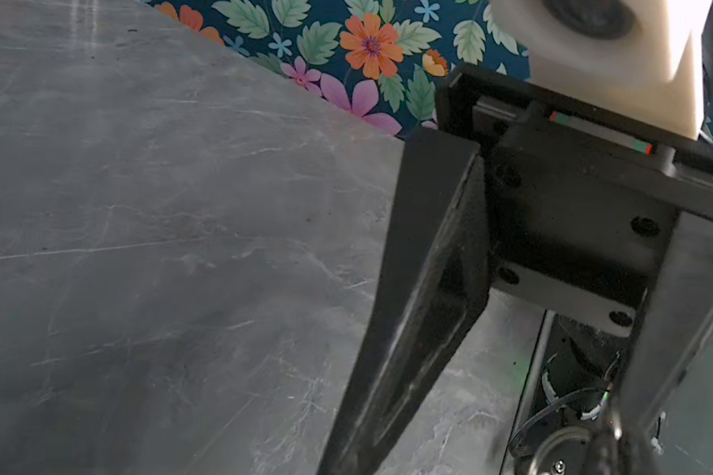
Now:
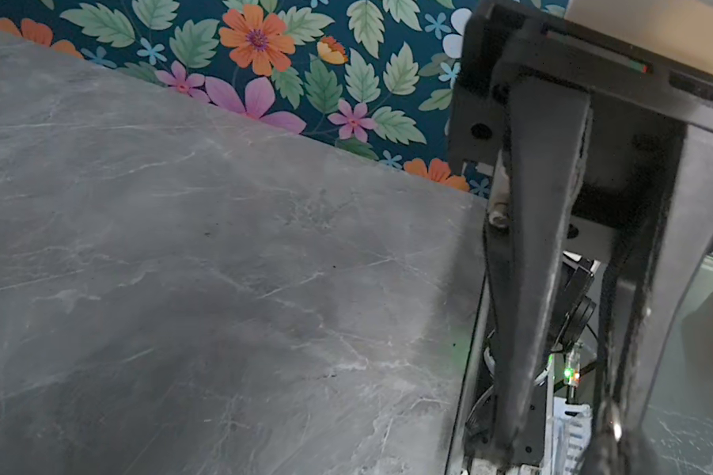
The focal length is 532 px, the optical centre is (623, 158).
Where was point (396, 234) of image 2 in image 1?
hidden
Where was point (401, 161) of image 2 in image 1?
hidden
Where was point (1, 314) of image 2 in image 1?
[136, 268]
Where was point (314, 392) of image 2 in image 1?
hidden
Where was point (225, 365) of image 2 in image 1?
[312, 347]
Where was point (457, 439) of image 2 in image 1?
[508, 459]
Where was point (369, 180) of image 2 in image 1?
hidden
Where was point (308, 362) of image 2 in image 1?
hidden
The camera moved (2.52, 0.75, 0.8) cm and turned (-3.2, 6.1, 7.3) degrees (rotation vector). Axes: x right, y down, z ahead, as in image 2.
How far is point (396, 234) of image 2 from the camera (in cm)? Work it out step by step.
Same point in image 1: hidden, so can't triangulate
Estimated depth ~ 61.9 cm
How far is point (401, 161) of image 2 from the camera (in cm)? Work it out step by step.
Same point in image 1: hidden, so can't triangulate
Estimated depth ~ 78.1 cm
